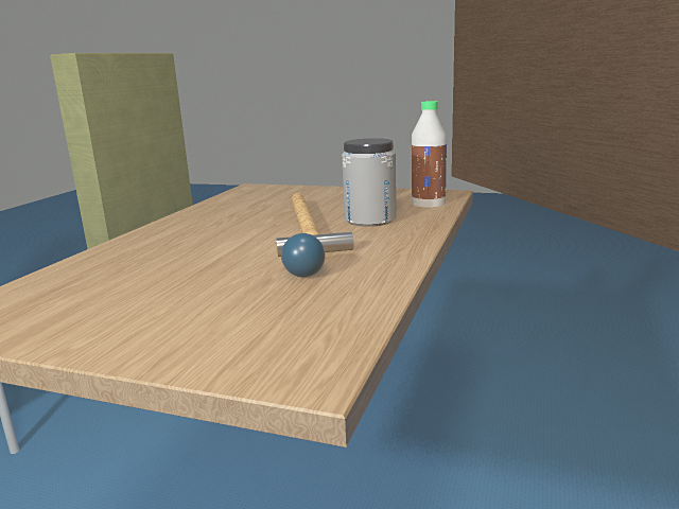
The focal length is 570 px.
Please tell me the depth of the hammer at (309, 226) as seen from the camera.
The image puts the hammer at (309, 226) at a depth of 86.8 cm.
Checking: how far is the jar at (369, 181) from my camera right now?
The camera is separated from the jar at (369, 181) by 91.5 cm.
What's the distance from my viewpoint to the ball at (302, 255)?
The ball at (302, 255) lies at roughly 69.9 cm from the camera.
